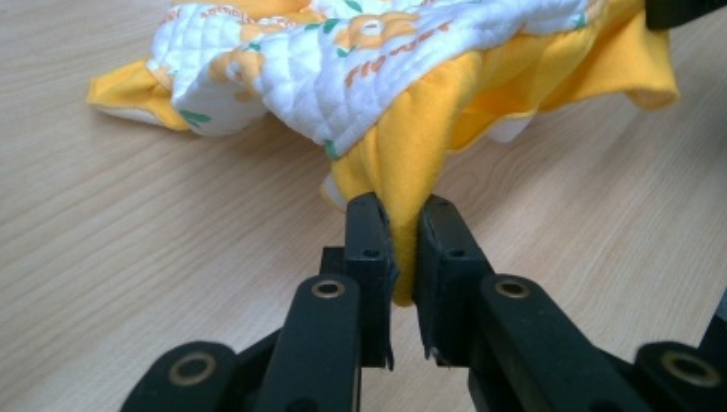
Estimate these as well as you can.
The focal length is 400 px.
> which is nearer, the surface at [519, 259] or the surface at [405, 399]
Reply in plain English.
Between the surface at [519, 259] and the surface at [405, 399], the lens is nearest to the surface at [405, 399].
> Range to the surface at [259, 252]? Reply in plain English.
The range from the camera to the surface at [259, 252] is 18.8 cm.
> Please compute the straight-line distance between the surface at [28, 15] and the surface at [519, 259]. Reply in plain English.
The distance of the surface at [28, 15] from the surface at [519, 259] is about 33.2 cm.
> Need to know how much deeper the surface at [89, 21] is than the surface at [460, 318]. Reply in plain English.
The surface at [89, 21] is farther from the camera than the surface at [460, 318] by 17.7 cm.
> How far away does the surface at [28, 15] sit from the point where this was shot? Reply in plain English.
Judging by eye, the surface at [28, 15] is 25.0 cm from the camera.
